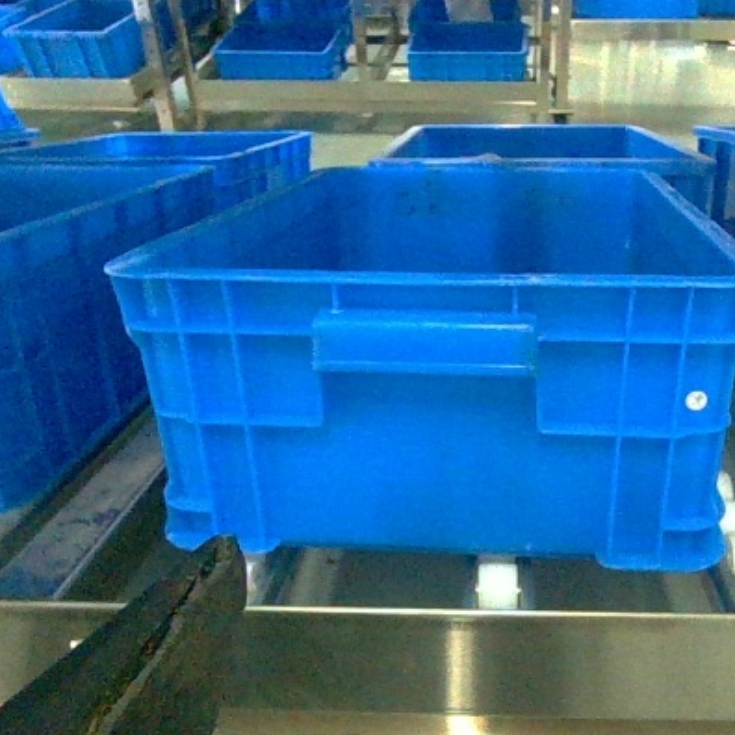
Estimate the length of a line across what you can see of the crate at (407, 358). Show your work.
True span ≈ 28.8 cm
Opposite edges: (140, 346), (733, 374)
Apparent span = √((733 − 140)² + (374 − 346)²) = 594 px
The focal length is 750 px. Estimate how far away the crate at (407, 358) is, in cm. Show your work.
Depth = focal length × true span / apparent span = 750 × 28.8 / 594 = 36.4 cm
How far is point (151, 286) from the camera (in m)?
0.350
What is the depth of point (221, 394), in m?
0.371
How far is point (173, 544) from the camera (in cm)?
44.8
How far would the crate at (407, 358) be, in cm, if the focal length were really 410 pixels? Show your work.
Depth = focal length × true span / apparent span = 410 × 28.8 / 594 = 19.9 cm
